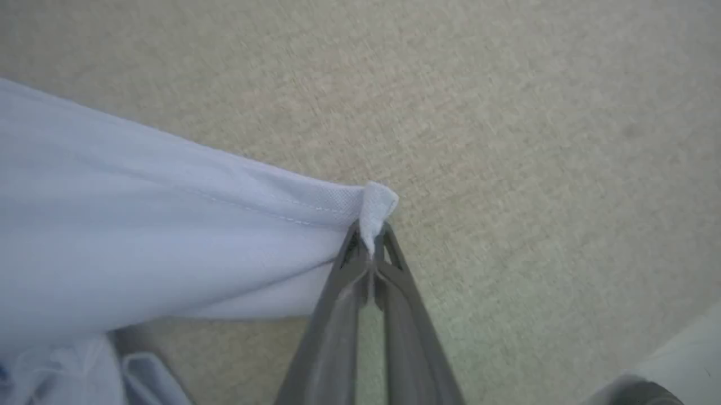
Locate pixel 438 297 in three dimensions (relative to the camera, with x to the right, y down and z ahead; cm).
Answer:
(3.3, 4.1, 11.6)

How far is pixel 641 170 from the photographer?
0.123m

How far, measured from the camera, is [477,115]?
125 mm

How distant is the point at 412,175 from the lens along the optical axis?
12.1 cm

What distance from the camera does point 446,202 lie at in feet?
0.396

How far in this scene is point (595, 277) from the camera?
11.8 centimetres

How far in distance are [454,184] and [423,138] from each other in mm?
25

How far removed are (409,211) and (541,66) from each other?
0.094 m

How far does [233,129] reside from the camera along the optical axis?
4.70 inches

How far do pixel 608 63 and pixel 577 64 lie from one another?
16 millimetres

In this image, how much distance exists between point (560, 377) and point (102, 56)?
24.9 centimetres

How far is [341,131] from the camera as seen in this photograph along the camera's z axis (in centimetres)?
12.2

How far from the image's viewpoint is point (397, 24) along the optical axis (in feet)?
0.416

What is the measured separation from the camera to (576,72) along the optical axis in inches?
5.00

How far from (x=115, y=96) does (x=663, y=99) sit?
0.257 meters

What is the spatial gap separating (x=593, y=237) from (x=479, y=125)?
0.232 ft

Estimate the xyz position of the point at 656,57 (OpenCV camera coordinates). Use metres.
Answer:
(0.148, -0.073, 0.129)

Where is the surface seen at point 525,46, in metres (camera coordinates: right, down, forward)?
(0.079, -0.074, 0.128)
